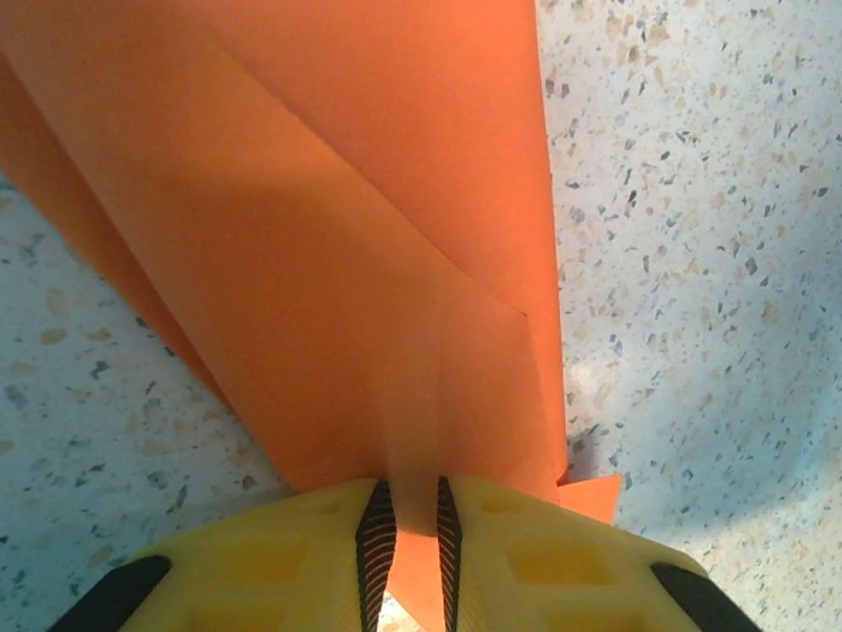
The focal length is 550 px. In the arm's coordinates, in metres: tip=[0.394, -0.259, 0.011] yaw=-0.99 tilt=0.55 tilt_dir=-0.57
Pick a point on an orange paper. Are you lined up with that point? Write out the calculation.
Orange paper: at (289, 149)
Going straight down, the gripper lands at: (408, 499)
Offset right in the image ≈ -0.018 m
Offset up in the image ≈ 0.057 m
Image right, in the arm's axes = (cos(yaw), sin(yaw)) = (cos(-0.99), sin(-0.99)) = (0.549, -0.836)
Image up, in the arm's axes = (-sin(yaw), cos(yaw)) = (0.836, 0.549)
Move = offset right · image right + offset up · image up = -0.018 · (0.549, -0.836) + 0.057 · (0.836, 0.549) = (0.038, 0.046) m
Goal = tip + move = (0.394, -0.259) + (0.038, 0.046) = (0.432, -0.213) m
Distance to move = √(0.038² + 0.046²) = 0.060 m
Lined up (within 0.02 m)? 0.060 ≥ 0.02, so no
